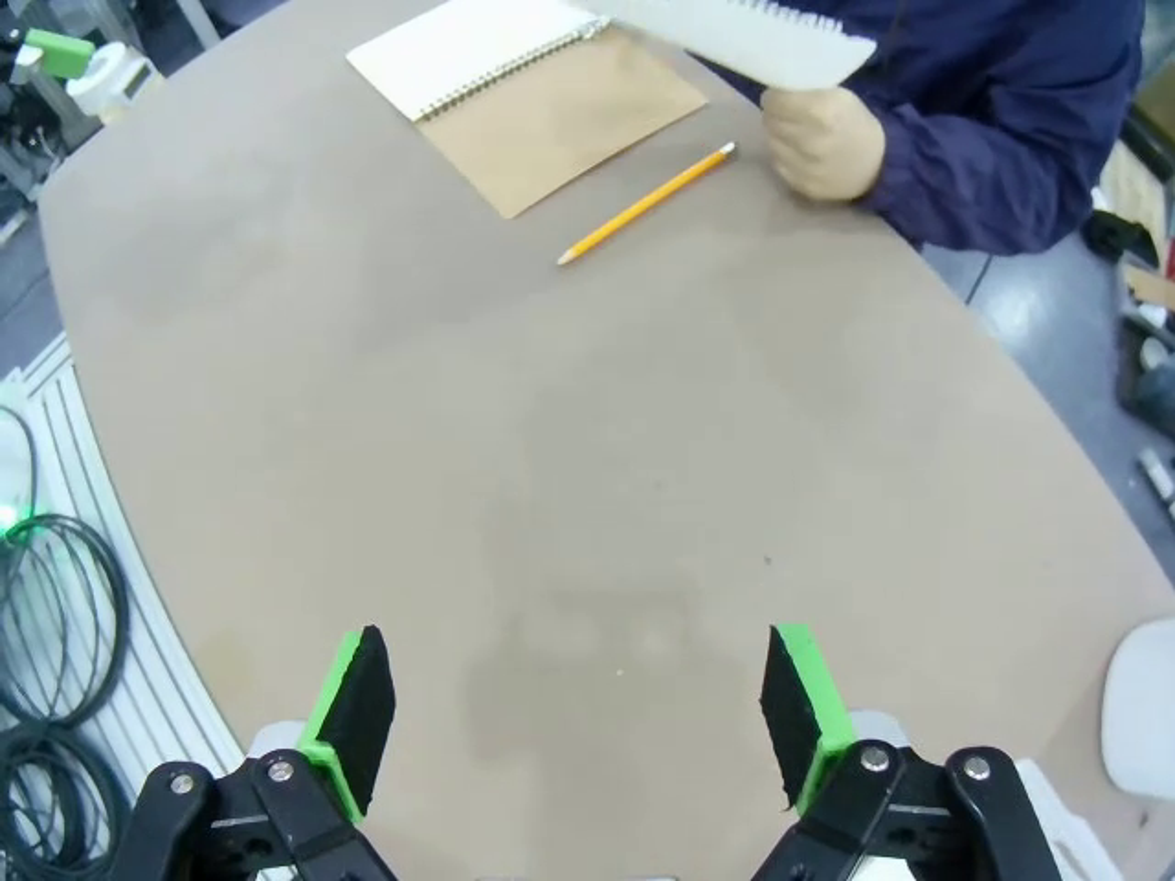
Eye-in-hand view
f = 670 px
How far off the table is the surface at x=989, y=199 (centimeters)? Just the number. 3.5
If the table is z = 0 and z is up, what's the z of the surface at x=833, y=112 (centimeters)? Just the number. 8.9
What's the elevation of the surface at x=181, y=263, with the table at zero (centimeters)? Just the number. 0.0
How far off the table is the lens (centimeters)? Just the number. 40.1
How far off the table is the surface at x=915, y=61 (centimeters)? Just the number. 4.9
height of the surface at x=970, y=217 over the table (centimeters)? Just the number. 2.5
